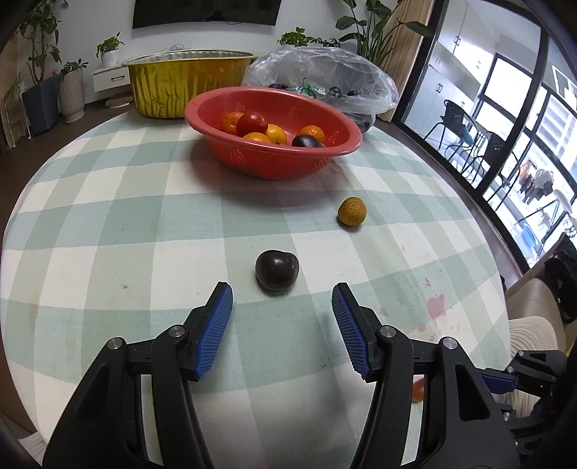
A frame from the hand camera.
Distance (the small orange fruit at column 352, row 211, point column 324, row 415) ... 16.0 cm.
Distance (the red basket at column 231, row 108, the gold foil tub at column 188, row 87) ... 7.7 cm.
Distance (the dark plum at column 277, row 270, point column 315, row 418) ... 9.7 cm.
Distance (point column 435, row 291, point column 352, row 281) ... 9.6 cm.
